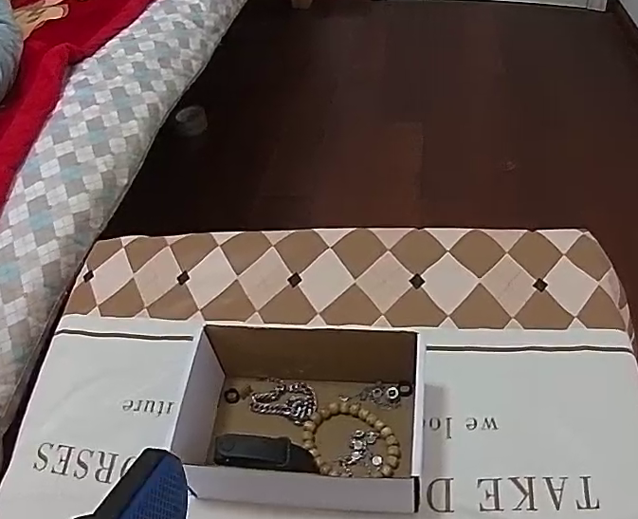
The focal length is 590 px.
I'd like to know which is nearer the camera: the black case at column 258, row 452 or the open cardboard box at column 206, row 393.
the black case
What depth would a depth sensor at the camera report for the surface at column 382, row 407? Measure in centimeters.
46.9 centimetres
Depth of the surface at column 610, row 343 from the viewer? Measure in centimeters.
47.9 centimetres
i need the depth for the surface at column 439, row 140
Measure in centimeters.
145.7 centimetres
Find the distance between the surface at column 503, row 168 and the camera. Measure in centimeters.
135.4 centimetres
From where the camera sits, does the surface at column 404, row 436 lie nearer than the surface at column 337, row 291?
yes
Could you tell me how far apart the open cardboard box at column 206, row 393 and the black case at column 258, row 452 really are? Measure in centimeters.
8.3 centimetres
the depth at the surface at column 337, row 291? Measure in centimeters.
56.2 centimetres
